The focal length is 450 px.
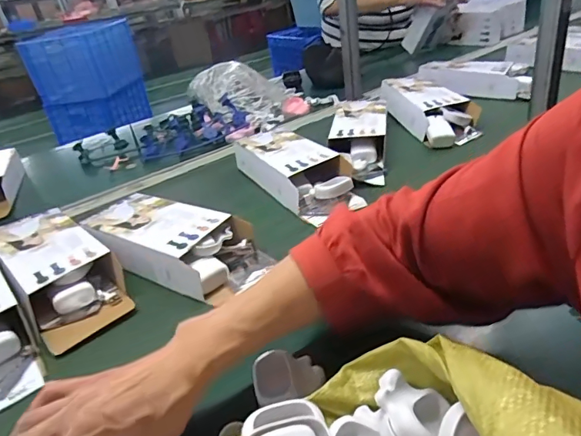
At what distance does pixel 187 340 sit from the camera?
35.3 cm

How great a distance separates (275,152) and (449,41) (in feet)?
3.10

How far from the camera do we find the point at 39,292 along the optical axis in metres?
0.51

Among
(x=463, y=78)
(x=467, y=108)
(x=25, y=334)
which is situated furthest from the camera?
(x=463, y=78)

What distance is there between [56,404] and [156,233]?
0.838 ft

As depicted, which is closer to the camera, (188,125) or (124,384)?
(124,384)

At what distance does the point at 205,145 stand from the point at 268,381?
590 millimetres

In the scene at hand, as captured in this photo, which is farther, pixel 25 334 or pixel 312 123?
pixel 312 123

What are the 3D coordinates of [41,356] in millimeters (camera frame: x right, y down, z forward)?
(-256, 142, 475)

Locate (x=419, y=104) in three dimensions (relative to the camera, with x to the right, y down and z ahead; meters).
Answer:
(0.244, -0.216, 0.844)

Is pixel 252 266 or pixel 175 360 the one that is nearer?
pixel 175 360

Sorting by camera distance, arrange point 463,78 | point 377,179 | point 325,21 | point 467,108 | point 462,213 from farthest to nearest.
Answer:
point 325,21
point 463,78
point 467,108
point 377,179
point 462,213

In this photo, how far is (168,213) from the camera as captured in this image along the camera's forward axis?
601 millimetres

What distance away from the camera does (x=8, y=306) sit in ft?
1.58

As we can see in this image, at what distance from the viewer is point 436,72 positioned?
0.98 meters

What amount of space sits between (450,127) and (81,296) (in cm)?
63.6

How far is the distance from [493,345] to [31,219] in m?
0.62

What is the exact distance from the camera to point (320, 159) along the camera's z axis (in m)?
0.68

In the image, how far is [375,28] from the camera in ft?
4.63

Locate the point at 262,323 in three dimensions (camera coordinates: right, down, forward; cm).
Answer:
(-2.2, 8.3, 35.6)

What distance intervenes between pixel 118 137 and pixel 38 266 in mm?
503

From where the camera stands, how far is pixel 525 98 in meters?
0.90

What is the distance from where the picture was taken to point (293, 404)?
1.135 feet
